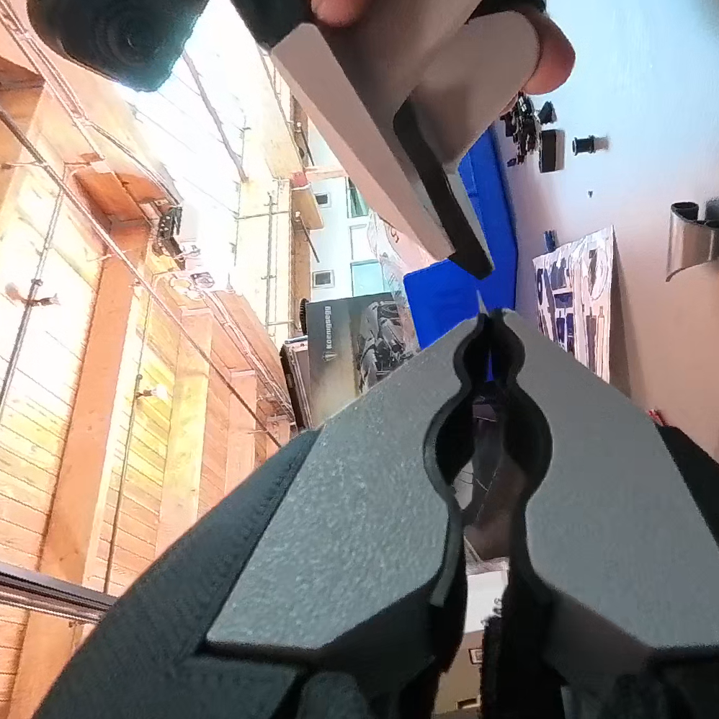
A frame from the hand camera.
[INFO] the spot at (517,582) depth estimate: 70 millimeters
[INFO] the spot at (303,57) camera range: 151 millimeters
[INFO] Distance (the spot at (517,582), the spot at (564,506)): 13 millimeters
[INFO] true distance the spot at (413,588) to the spot at (535,125): 343 millimeters
[INFO] the spot at (675,79) depth value: 151 millimeters
